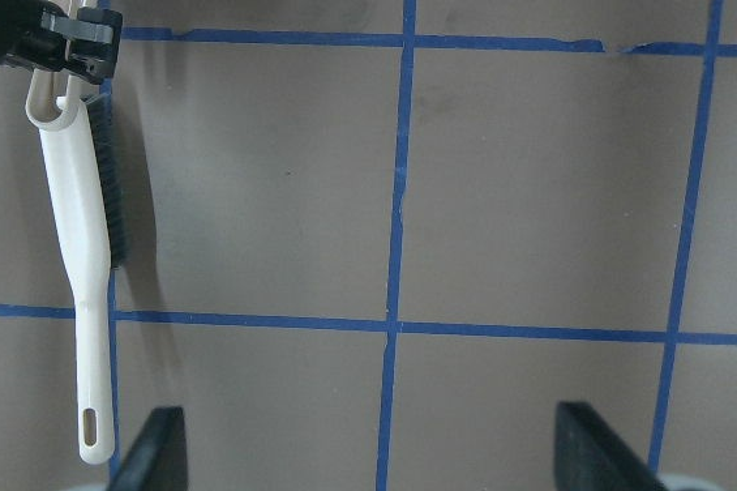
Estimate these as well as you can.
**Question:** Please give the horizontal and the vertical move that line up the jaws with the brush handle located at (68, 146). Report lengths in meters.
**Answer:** 0.202 to the left / 0.069 up

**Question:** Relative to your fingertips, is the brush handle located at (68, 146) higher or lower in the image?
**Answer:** higher

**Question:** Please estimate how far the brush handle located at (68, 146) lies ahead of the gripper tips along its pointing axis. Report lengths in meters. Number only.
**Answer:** 0.296

